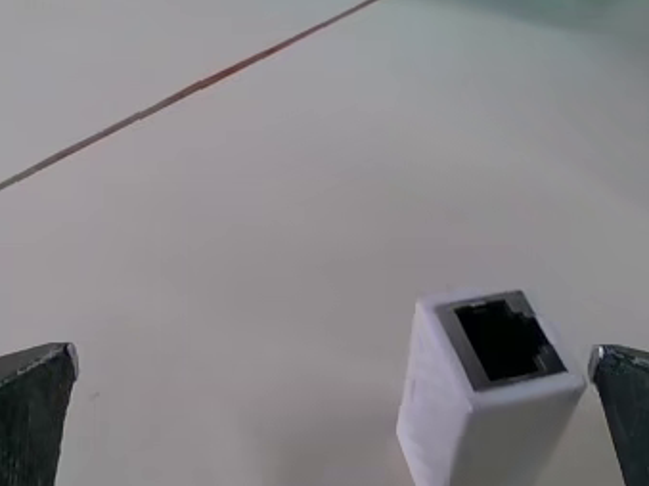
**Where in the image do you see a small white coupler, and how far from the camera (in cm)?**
(483, 402), 10 cm

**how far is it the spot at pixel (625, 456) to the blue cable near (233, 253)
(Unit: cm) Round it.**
There isn't a blue cable in this view.

